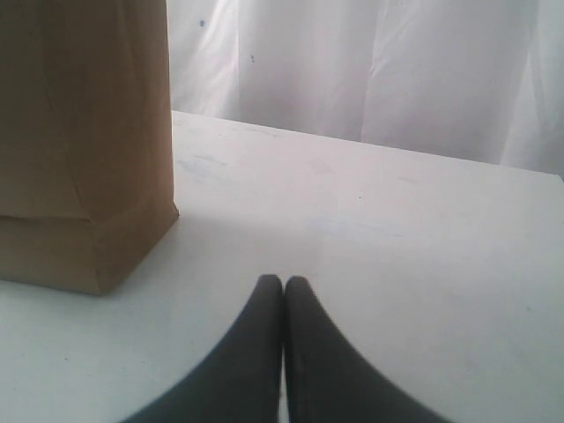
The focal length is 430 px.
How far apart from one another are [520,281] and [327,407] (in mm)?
430

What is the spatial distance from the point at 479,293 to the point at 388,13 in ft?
1.554

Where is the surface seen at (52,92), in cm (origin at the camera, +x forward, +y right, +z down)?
(28.5, -14.8, -6.4)

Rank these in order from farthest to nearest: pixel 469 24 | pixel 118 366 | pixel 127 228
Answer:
pixel 469 24 > pixel 127 228 > pixel 118 366

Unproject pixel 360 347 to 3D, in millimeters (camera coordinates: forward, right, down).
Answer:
(341, 62, 122)

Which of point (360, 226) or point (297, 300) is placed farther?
point (360, 226)

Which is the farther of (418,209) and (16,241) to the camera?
(418,209)

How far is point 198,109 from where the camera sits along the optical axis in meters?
0.882

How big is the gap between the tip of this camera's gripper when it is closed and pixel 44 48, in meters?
0.242

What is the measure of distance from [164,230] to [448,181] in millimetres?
393

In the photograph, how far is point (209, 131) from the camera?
0.736 meters

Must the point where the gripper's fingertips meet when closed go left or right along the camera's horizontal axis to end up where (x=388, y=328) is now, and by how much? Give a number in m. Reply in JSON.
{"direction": "right", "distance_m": 0.089}

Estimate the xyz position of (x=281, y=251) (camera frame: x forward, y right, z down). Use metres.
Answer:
(0.447, 0.001, 0.061)

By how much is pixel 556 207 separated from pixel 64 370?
574 millimetres

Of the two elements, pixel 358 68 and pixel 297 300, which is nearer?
pixel 297 300

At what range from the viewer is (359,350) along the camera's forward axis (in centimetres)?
33.7

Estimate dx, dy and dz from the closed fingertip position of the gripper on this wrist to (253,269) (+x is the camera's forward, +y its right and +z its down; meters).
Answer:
(0.299, -0.026, 0.043)

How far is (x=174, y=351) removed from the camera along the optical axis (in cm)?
32.9

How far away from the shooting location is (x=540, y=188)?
0.609 m

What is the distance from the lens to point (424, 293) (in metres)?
0.400

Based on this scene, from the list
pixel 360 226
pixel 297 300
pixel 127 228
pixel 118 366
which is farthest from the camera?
pixel 360 226

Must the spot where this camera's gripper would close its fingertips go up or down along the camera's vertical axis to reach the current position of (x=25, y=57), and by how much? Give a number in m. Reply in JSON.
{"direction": "up", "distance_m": 0.116}

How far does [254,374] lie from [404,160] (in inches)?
24.96

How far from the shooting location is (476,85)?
0.696m

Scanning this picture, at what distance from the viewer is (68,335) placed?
13.30 inches

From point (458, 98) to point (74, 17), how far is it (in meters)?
0.610

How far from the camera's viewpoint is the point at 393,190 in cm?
57.8
